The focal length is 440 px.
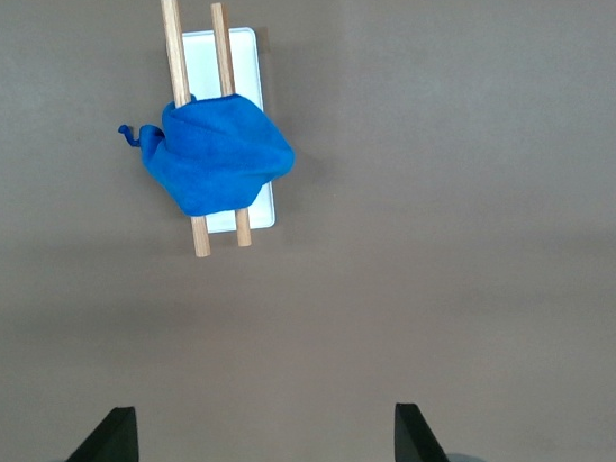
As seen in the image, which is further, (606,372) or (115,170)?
(606,372)

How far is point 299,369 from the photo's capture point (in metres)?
0.605

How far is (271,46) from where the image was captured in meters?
0.528

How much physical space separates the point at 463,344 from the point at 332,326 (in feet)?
0.622

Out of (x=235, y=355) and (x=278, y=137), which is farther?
(x=235, y=355)

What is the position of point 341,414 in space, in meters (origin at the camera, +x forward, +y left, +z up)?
(0.621, -0.048, -0.266)

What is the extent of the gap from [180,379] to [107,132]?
0.343m

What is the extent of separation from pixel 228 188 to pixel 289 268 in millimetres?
184

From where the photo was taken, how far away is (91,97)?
52.5cm

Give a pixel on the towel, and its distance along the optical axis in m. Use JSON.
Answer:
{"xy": [215, 154], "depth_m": 0.415}

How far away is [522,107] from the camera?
560mm

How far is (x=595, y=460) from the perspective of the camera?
2.174ft

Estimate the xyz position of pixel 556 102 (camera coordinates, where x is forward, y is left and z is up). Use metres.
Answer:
(0.562, -0.314, 0.161)

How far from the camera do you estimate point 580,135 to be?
22.49 inches

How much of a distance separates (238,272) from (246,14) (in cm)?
31.7

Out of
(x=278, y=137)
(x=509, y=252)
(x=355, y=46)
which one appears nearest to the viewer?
(x=278, y=137)

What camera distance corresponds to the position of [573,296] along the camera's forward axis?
611mm

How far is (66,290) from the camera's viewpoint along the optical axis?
22.18 inches
